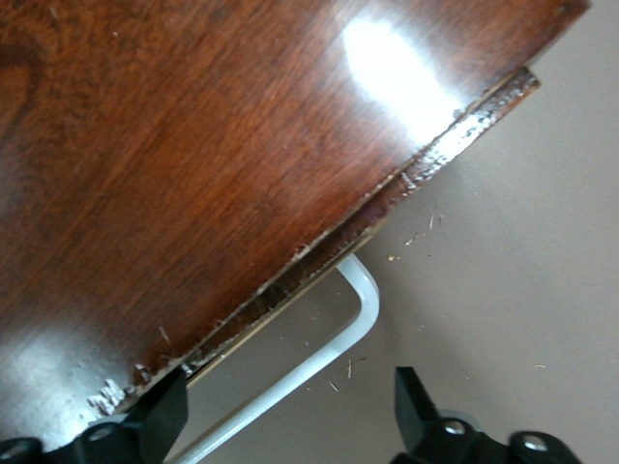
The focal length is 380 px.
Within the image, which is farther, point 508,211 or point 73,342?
point 508,211

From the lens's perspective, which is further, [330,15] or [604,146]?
[604,146]

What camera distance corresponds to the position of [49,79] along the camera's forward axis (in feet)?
0.379

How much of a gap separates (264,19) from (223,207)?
5.2 cm

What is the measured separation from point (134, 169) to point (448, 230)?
0.800ft

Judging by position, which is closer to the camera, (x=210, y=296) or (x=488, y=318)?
(x=210, y=296)

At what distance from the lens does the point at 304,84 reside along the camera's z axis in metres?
0.099

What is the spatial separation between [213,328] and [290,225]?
0.129 feet

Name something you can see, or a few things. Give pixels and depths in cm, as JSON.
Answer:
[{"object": "box", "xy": [193, 146], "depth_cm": 10.7}]

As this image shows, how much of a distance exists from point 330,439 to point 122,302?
28.0 cm

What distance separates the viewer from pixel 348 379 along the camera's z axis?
0.325 meters

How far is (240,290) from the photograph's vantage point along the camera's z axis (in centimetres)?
10.8

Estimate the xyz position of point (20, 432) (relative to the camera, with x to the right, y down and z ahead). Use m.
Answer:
(-0.103, 0.069, 0.132)

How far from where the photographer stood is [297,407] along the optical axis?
0.337m

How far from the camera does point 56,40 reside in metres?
0.114

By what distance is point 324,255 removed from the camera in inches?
4.31

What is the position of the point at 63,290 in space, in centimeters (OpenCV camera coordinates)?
(-8.2, 1.8, 12.2)

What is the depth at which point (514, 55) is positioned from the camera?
89mm
